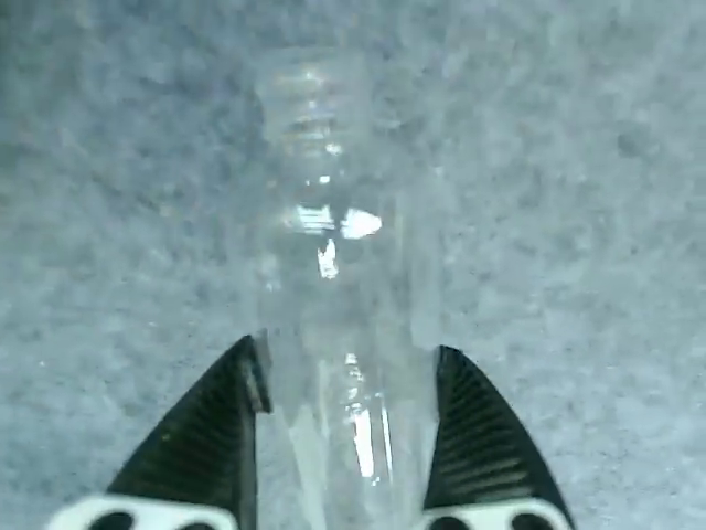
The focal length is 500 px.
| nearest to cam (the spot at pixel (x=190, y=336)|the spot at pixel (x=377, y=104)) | spot at pixel (x=377, y=104) |
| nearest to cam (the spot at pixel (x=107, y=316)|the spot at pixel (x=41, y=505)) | spot at pixel (x=107, y=316) |
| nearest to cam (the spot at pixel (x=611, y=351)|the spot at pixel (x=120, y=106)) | spot at pixel (x=120, y=106) |
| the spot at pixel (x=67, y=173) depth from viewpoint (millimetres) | 128 |
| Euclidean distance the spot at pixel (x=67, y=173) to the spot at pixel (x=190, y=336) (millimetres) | 55 |
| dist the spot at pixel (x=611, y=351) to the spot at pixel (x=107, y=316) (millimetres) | 147 |
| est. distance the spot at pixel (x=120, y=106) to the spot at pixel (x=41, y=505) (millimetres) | 163 |
